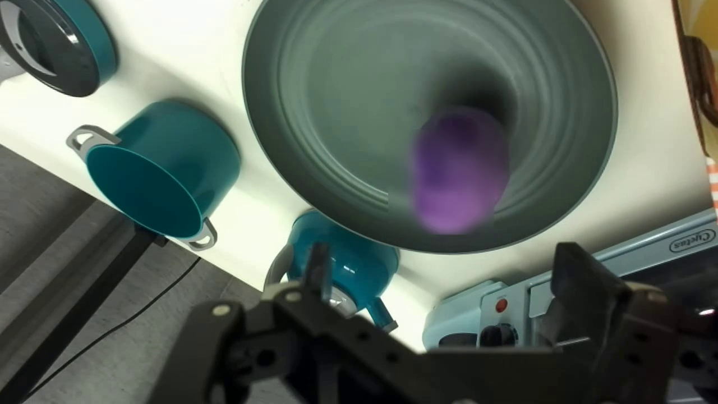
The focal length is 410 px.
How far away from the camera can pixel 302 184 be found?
0.374 meters

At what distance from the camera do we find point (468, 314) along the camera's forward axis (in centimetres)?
41.8

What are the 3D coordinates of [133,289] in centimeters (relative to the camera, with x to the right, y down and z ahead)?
(-49.8, 18.9, 90.2)

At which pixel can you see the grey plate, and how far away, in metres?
(371, 90), 0.312 metres

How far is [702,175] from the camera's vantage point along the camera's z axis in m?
0.278

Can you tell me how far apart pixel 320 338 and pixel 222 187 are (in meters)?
0.337

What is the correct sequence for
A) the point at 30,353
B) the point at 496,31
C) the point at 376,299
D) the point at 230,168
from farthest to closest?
the point at 30,353
the point at 376,299
the point at 230,168
the point at 496,31

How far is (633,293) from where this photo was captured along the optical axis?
117 millimetres

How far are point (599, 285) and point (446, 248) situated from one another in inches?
9.44

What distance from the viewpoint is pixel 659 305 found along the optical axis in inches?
4.31

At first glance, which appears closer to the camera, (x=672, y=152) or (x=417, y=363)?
(x=417, y=363)

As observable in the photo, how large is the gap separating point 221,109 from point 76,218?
835 mm

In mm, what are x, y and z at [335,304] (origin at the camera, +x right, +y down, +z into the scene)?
(-25, 104, 420)

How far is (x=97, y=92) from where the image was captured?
16.64 inches

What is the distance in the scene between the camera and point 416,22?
26.5 cm

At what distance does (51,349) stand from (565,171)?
632 mm

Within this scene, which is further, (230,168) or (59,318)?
(59,318)

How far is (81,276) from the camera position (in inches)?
37.33
